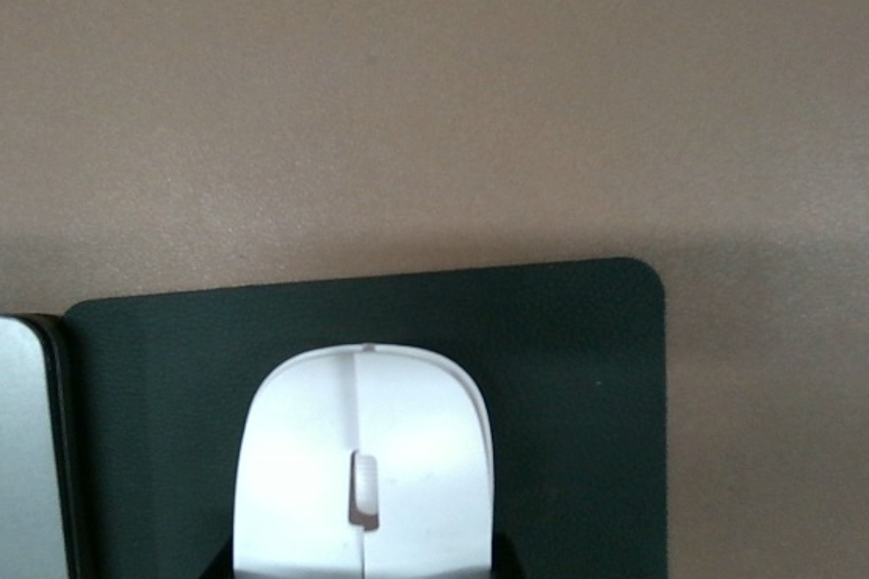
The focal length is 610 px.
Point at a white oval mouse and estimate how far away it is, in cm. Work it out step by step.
Pixel: (362, 531)
Opposite edges: (234, 533), (490, 533)
Size in pixels = 490 − 234 = 256 px
Actual size ≈ 5.5 cm
Depth = focal length × actual size ÷ size in pixels = 610 × 5.5 ÷ 256 = 13.1 cm
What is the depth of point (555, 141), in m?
0.154
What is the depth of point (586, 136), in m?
0.154
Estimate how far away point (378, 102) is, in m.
0.153
